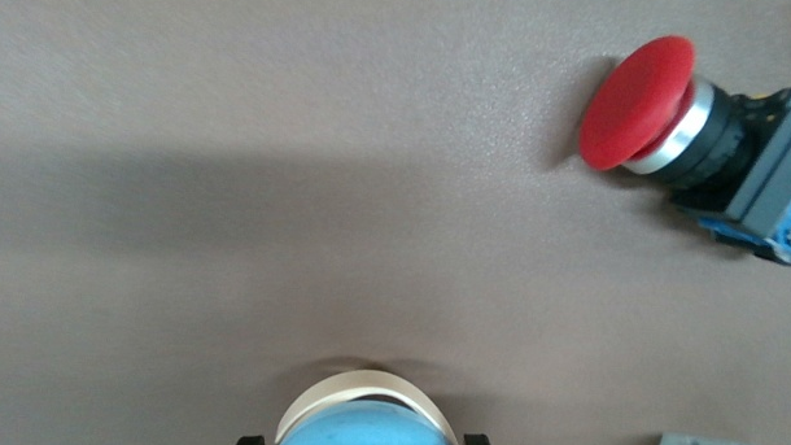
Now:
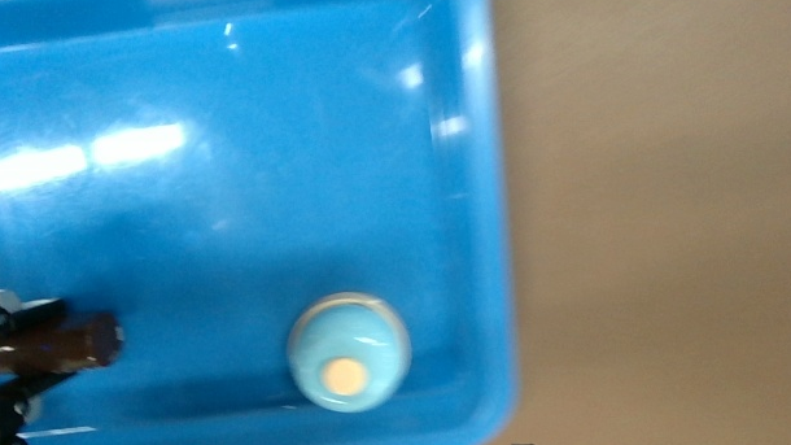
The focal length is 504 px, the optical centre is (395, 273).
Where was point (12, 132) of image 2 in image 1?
out of view
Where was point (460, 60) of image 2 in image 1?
out of view
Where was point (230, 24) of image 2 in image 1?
out of view
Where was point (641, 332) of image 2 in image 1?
out of view
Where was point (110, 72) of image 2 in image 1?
out of view
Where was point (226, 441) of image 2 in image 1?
out of view
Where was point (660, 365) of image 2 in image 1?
out of view
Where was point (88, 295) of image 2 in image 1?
out of view
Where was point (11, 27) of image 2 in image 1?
out of view
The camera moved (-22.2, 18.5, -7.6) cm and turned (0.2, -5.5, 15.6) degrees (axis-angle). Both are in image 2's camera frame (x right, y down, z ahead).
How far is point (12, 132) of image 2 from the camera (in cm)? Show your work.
Match in image 1: out of view, so can't triangulate
Depth ≈ 26.2 cm
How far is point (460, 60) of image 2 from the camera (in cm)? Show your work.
Match in image 1: out of view, so can't triangulate
Depth ≈ 23.2 cm
